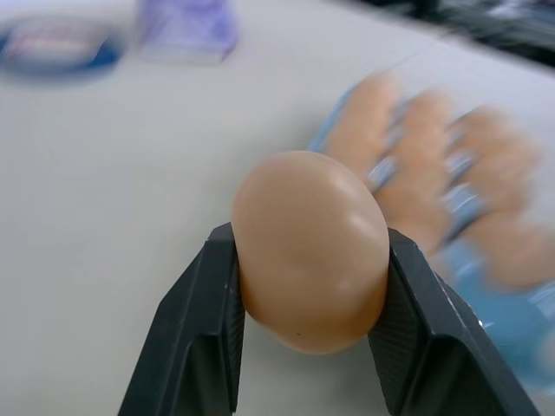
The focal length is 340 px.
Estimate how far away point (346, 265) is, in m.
0.070
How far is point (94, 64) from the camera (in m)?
0.321
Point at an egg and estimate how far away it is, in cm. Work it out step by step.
Pixel: (309, 225)
Opposite edges: (298, 151), (327, 353)
Apparent size = √((327 − 298)² + (353 − 151)²) = 204 px
Physical size ≈ 4.6 cm
Depth = focal length × physical size ÷ apparent size = 340 × 4.6 ÷ 204 = 7.7 cm
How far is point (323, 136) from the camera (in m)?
0.224
